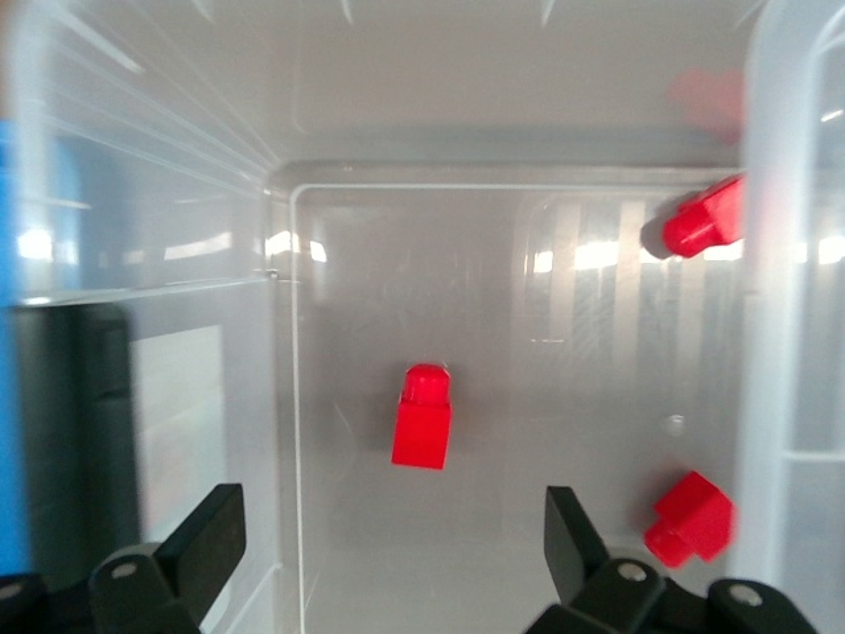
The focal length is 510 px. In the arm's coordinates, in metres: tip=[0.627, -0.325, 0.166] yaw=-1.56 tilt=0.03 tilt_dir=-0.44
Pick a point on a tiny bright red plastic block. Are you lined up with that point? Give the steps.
Tiny bright red plastic block: pixel (423, 418)
Going straight down, the gripper lands at: (406, 416)
Error right in the image ≈ 0.009 m
Error up in the image ≈ -0.001 m
Image right, in the arm's axes = (cos(yaw), sin(yaw)) = (cos(-1.56), sin(-1.56)) = (0.011, -1.000)
Image up, in the arm's axes = (-sin(yaw), cos(yaw)) = (1.000, 0.011)
Move = error right · image right + error up · image up = 0.009 · (0.011, -1.000) + (-0.001) · (1.000, 0.011) = (-0.001, -0.009) m
New position = tip + move = (0.627, -0.325) + (-0.001, -0.009) = (0.626, -0.334) m
Length of the move = √((-0.001)² + (-0.009)²) = 0.009 m
Lined up (within 0.02 m)? 0.009 < 0.02, so yes
